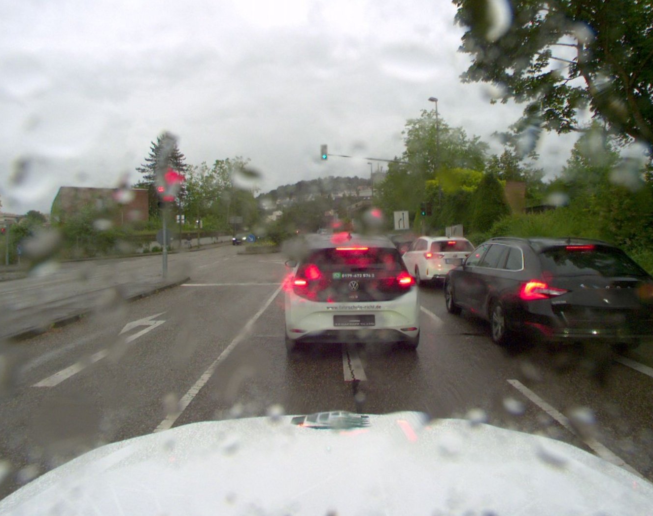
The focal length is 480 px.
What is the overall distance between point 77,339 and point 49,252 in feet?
119

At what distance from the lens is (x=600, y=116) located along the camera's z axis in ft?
42.7

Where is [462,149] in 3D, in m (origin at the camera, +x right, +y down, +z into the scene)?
(15.70, -12.58, 55.12)

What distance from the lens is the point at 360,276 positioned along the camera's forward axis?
19.5ft

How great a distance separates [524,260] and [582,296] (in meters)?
0.72

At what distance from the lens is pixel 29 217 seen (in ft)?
126

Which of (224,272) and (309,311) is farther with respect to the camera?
(224,272)

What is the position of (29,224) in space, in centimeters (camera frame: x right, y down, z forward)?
(-2397, -268, 3820)

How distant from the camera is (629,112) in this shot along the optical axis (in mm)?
11125

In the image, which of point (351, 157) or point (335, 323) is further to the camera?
point (351, 157)

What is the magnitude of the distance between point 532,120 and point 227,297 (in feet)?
35.9

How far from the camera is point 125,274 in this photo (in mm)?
20431

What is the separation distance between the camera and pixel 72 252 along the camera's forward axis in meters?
39.5

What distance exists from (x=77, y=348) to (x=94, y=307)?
323 centimetres

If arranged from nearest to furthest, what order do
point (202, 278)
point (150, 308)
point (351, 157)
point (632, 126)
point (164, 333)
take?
point (164, 333) < point (150, 308) < point (632, 126) < point (202, 278) < point (351, 157)

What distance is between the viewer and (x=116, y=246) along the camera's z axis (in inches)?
1665

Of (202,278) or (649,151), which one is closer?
(649,151)

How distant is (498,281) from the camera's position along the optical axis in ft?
21.1

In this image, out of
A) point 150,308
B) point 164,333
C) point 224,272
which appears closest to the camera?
point 164,333

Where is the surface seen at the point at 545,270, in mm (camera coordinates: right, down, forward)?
(2569, 133, 5666)

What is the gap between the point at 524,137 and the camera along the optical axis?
610 inches

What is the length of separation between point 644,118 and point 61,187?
78825 mm

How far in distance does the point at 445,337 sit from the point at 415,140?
50.2 meters
